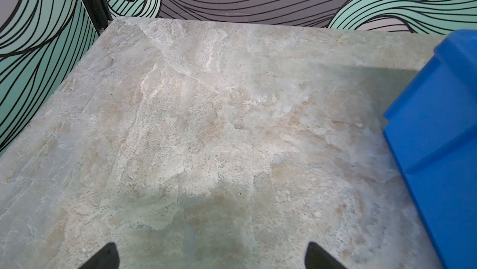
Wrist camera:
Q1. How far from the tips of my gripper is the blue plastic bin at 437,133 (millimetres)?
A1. I'd put it at 191 mm.

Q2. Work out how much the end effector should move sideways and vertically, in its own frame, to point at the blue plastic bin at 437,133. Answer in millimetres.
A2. It's 175 mm to the right and 25 mm up in the gripper's frame.

